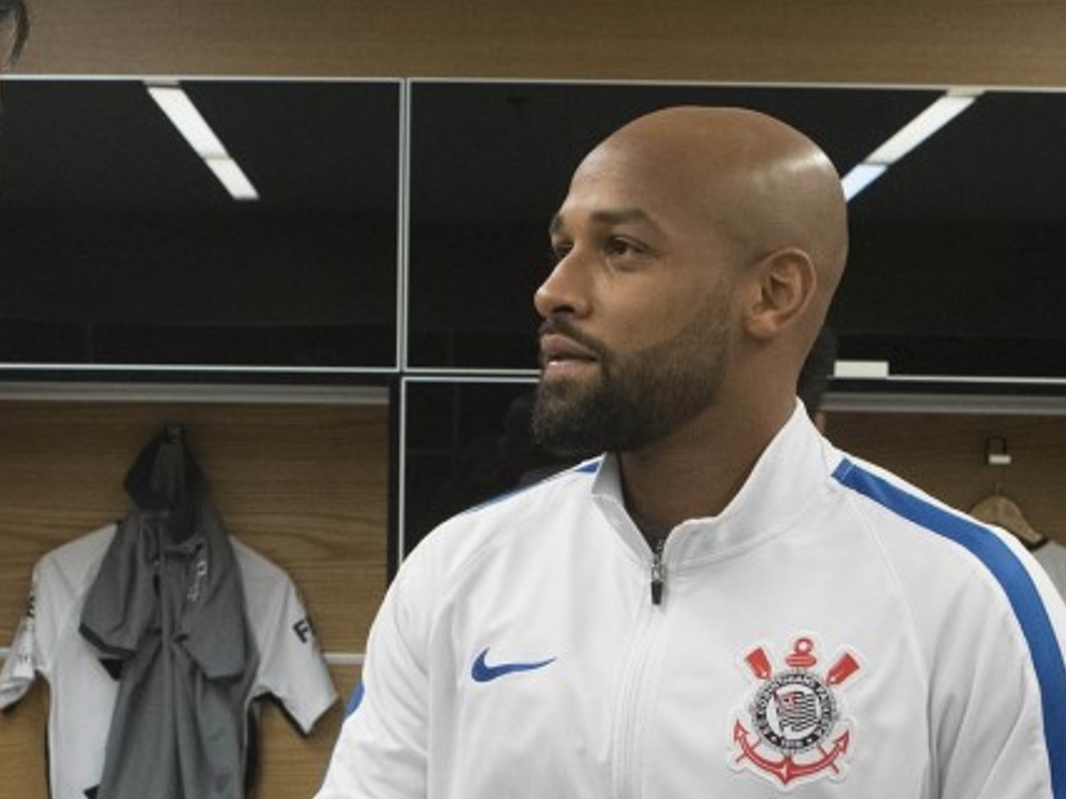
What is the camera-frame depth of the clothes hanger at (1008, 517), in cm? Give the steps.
Edge pixels: (976, 502), (1046, 543)
Physical size across the line of sight: about 16.2 cm
Size in pixels = sqrt((1046 - 976)^2 + (543 - 502)^2) = 81 px
Focal length: about 1890 px
Distance from the camera = focal length * physical size / size in pixels = 1890 * 16.2 / 81 = 378.0 cm
